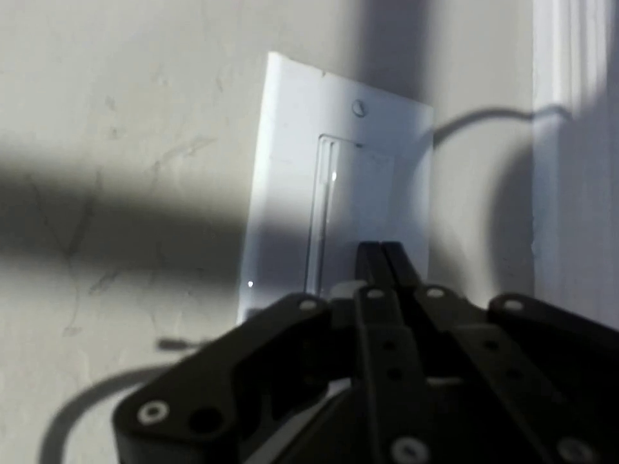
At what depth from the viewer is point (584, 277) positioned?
247 millimetres

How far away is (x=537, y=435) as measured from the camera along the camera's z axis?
7.4 centimetres

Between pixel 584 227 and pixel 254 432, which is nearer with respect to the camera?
pixel 254 432

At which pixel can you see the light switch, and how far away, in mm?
[342, 187], 189 mm

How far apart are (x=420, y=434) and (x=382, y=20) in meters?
0.182

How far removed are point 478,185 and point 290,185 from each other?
0.097 metres

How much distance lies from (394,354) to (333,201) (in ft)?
0.322

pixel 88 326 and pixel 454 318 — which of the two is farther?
pixel 88 326

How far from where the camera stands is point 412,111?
0.208m

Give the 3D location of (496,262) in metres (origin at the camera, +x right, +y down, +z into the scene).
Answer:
(0.088, 0.014, 0.225)

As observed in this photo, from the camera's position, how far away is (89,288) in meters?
0.146

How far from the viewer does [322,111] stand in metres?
0.188

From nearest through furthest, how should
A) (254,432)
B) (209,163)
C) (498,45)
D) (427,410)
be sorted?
(427,410)
(254,432)
(209,163)
(498,45)

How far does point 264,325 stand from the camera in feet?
0.368

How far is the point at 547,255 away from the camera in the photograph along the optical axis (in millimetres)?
237

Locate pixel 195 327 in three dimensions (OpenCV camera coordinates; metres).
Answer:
(-0.039, 0.032, 0.158)

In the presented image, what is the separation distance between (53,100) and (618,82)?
0.311 metres

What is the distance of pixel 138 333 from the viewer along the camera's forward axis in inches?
5.92
